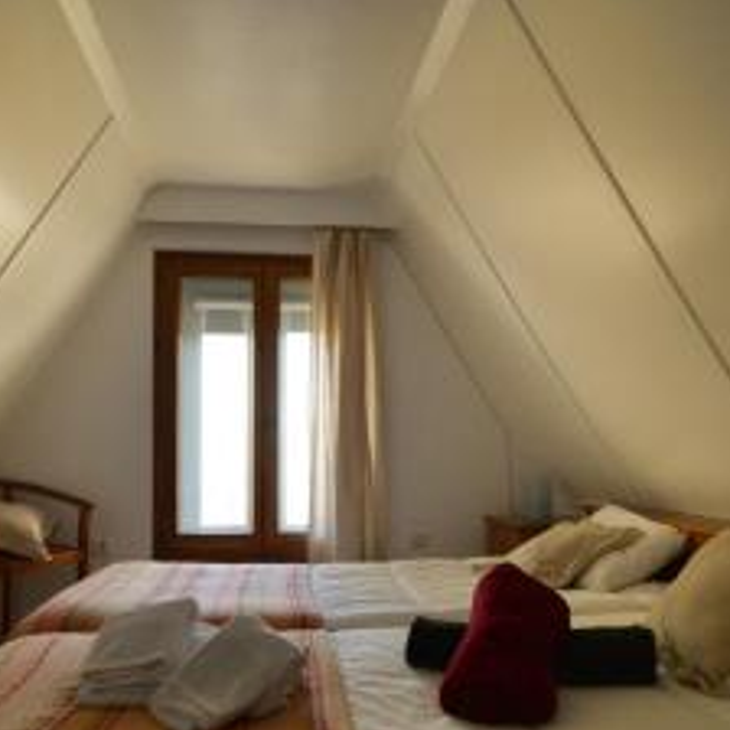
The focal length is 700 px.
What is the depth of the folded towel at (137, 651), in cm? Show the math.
Opposite edges: (185, 597), (89, 706)
Physical size ≈ 31.8 cm
Apparent size = √((185 − 89)² + (706 − 597)²) = 145 px
Distance = focal length × physical size ÷ apparent size = 700 × 31.8 ÷ 145 = 153.5 cm
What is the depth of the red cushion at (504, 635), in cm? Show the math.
Opposite edges: (504, 562), (504, 727)
Physical size ≈ 34.6 cm
Apparent size = 727 − 562 = 165 px
Distance = focal length × physical size ÷ apparent size = 700 × 34.6 ÷ 165 = 146.8 cm
